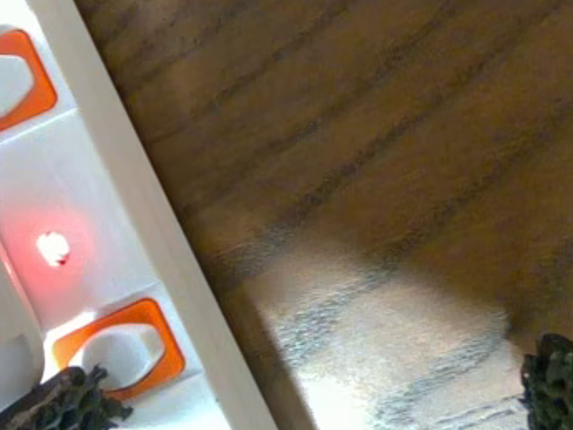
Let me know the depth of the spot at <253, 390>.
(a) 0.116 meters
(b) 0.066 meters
a

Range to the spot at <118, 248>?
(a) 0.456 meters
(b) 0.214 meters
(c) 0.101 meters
c

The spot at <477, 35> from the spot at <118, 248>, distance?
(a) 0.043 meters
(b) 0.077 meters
b

